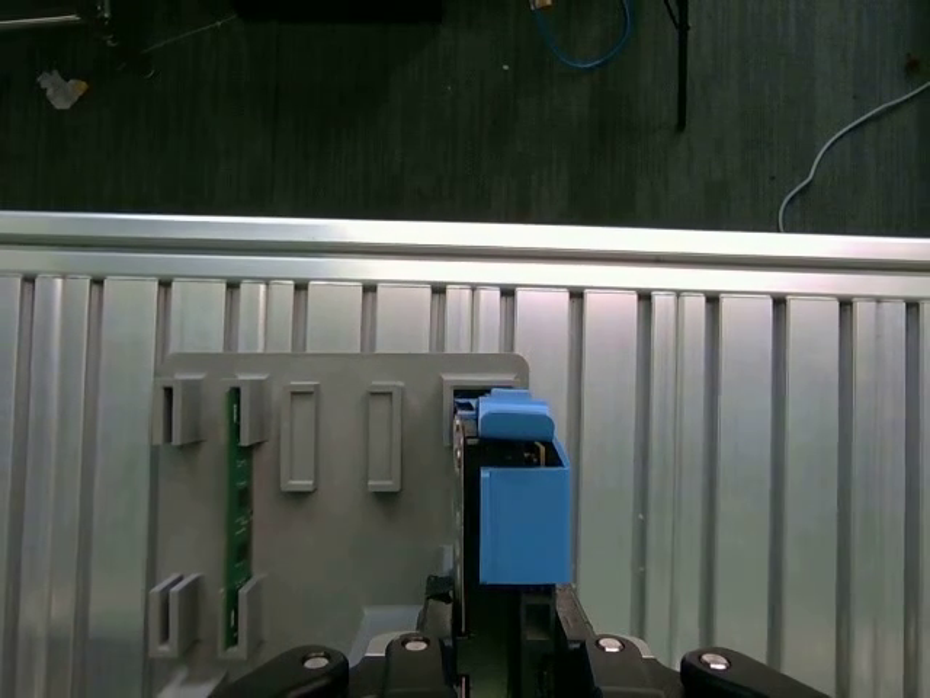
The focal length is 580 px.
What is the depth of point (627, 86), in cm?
117.2
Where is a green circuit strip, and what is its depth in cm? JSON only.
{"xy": [237, 454], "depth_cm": 29.8}
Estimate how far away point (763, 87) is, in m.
1.180
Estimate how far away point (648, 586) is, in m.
0.328
